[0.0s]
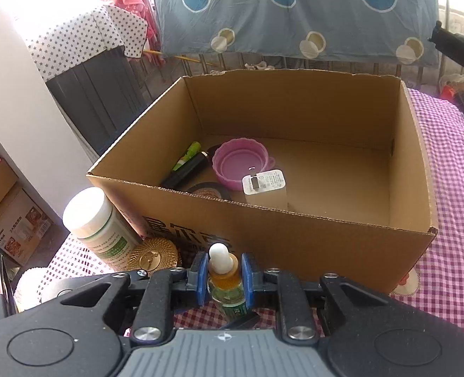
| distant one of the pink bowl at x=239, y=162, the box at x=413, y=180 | the pink bowl |
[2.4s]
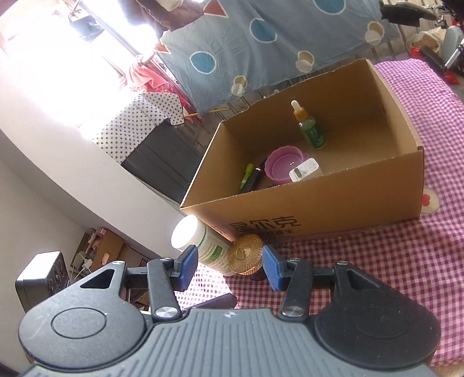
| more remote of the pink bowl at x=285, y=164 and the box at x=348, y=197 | the pink bowl |
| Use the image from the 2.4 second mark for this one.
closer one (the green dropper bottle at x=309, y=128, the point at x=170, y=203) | the green dropper bottle at x=309, y=128 |
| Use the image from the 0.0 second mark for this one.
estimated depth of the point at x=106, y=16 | 92 cm |
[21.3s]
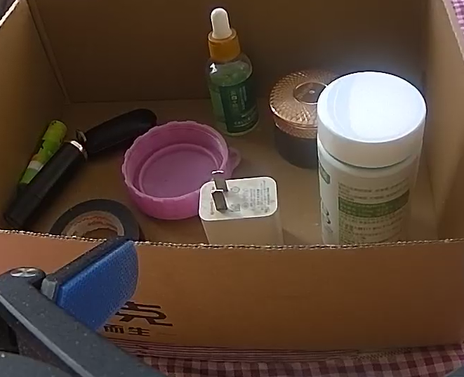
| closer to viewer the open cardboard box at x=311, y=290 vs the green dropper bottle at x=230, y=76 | the open cardboard box |
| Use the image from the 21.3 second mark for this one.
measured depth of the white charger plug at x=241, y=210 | 28 cm |
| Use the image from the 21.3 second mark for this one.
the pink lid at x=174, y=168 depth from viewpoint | 35 cm |
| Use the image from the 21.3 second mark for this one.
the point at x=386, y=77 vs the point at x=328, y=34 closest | the point at x=386, y=77 |
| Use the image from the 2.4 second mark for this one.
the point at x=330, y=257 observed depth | 23 cm |
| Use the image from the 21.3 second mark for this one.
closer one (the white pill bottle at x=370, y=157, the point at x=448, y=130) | the white pill bottle at x=370, y=157 |
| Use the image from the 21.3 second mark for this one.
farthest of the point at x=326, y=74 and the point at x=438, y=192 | the point at x=326, y=74 |
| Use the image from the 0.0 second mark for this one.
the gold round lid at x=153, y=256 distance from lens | 23 cm |
